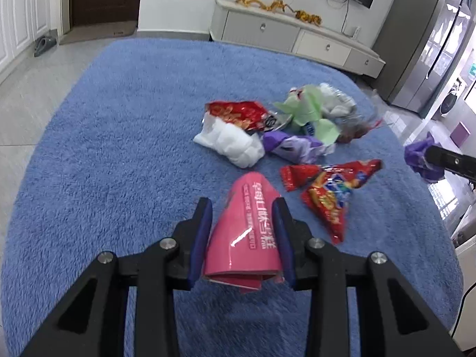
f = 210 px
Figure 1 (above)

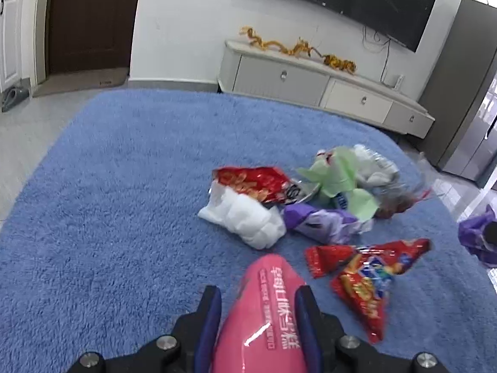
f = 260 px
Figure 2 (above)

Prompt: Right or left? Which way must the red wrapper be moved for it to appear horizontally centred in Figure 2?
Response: Left

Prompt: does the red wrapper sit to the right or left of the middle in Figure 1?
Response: Right

